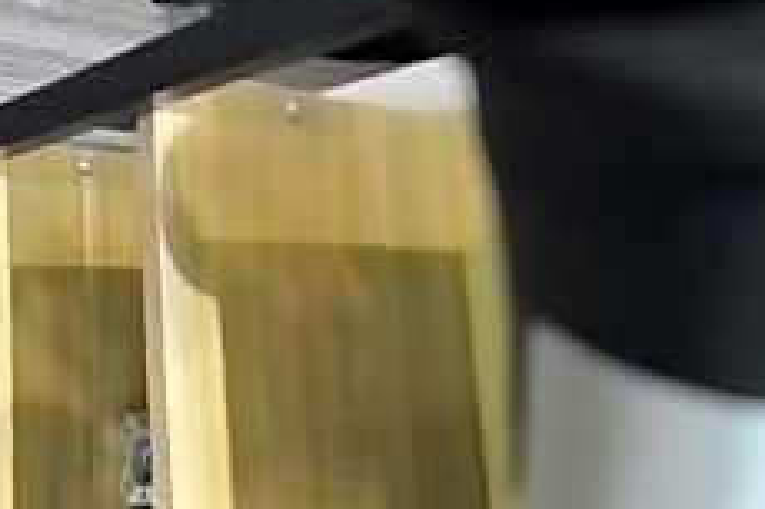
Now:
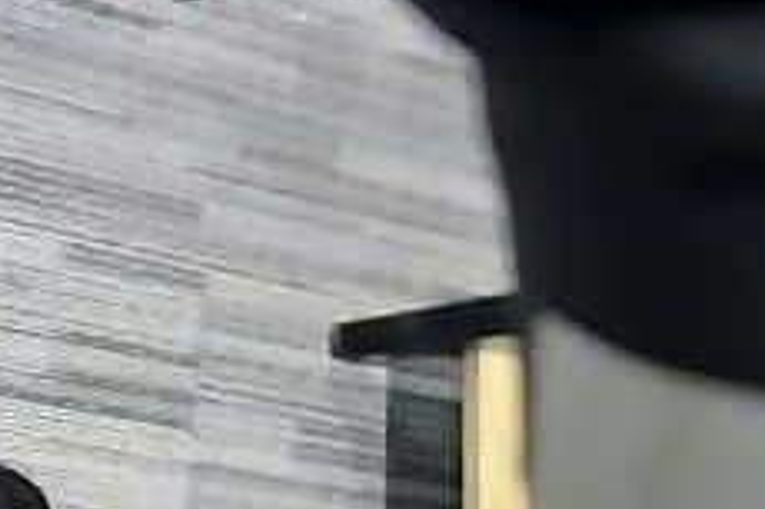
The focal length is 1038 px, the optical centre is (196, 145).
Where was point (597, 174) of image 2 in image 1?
on the gripper
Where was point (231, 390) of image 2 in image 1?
out of view
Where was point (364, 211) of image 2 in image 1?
out of view
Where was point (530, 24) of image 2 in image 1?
on the gripper
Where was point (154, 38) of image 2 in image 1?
out of view
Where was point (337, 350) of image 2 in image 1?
out of view
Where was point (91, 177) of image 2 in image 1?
out of view
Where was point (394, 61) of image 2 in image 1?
out of view
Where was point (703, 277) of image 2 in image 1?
on the gripper
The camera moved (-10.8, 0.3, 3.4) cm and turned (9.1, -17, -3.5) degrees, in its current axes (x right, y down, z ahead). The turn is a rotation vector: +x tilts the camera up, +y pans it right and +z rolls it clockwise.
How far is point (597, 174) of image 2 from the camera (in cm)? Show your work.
Match in image 1: it moves with the camera, so can't triangulate
Depth by eye: about 5.7 cm
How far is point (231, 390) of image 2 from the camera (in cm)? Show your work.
Match in image 1: out of view, so can't triangulate
Depth by eye: about 65.7 cm
